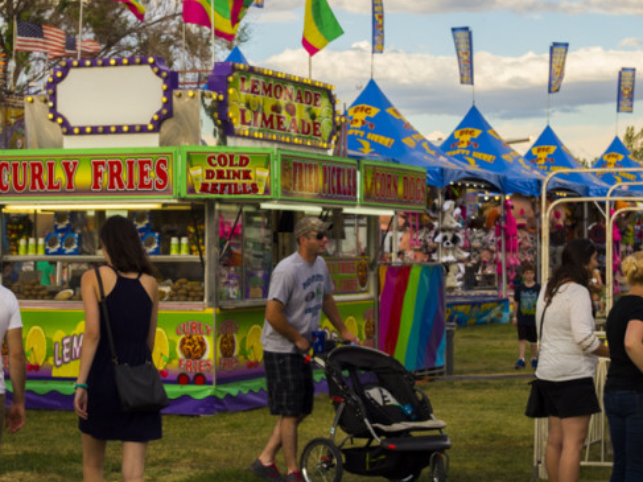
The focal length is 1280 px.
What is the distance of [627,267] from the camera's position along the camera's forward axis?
7550mm

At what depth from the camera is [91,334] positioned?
21.4 ft

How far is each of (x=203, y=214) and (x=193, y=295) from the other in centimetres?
90

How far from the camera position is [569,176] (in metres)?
32.7

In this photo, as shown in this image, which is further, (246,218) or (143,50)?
(143,50)

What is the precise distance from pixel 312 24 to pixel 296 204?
3042 mm

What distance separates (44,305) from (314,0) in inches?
206

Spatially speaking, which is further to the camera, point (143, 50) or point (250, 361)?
point (143, 50)

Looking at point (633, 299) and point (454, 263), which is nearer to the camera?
point (633, 299)

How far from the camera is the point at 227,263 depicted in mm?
14035

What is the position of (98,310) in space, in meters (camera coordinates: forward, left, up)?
(6.54, 1.15, -0.36)

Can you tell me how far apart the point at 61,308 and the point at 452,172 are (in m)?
14.2

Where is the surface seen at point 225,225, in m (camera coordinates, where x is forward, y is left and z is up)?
(14.07, 1.06, 0.17)

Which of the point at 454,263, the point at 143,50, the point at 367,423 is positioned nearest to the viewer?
the point at 367,423

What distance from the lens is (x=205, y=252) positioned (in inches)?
546

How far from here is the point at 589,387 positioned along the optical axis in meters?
8.01

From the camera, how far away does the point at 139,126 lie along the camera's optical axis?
46.9 ft

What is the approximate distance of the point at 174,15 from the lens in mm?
42114

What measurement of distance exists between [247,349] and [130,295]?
755cm

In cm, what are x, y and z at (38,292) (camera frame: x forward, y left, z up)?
(1456, 323, -59)

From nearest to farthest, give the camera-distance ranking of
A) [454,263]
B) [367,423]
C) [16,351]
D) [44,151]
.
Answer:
[16,351] < [367,423] < [44,151] < [454,263]

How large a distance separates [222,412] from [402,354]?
3.97 meters

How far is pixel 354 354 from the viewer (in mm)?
9404
